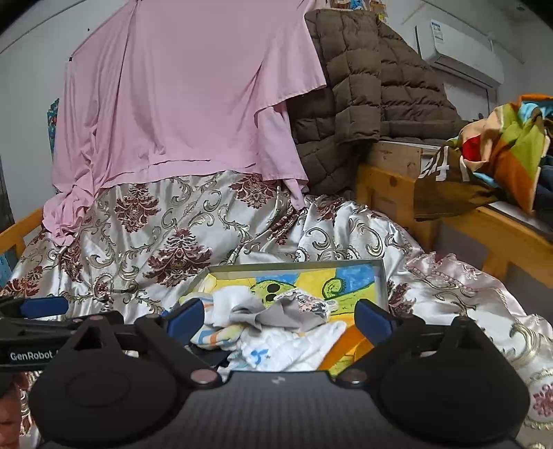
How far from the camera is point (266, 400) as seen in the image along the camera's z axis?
1.86 inches

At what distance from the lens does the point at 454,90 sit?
115.2 centimetres

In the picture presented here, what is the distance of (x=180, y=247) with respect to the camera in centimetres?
56.7

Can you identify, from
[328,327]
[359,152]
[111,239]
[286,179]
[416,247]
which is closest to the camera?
[328,327]

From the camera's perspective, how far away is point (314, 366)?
0.817 feet

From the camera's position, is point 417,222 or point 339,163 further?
point 339,163

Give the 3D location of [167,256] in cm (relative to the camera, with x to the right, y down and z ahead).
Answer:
(-25.5, 3.6, 54.5)

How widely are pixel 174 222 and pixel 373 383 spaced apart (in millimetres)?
654

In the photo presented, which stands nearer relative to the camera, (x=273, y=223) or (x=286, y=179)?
(x=273, y=223)

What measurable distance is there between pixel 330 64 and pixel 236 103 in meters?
0.47

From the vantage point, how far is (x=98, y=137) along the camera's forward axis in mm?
820

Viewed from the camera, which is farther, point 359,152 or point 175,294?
point 359,152

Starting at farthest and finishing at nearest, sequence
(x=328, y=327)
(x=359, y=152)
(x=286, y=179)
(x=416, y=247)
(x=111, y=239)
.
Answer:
1. (x=286, y=179)
2. (x=359, y=152)
3. (x=111, y=239)
4. (x=416, y=247)
5. (x=328, y=327)

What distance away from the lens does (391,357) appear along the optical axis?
62 mm

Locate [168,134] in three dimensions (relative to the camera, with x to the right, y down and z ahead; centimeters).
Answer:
(-43.5, -41.1, 87.3)

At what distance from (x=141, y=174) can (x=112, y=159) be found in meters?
0.30

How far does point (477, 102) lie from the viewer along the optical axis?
47.58 inches

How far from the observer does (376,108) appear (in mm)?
535

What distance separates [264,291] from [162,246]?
11.10 inches

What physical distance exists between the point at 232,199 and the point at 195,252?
183 mm

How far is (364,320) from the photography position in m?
0.12

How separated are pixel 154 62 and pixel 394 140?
968mm

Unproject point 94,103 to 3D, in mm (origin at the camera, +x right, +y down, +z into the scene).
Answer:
(-819, -605, 784)
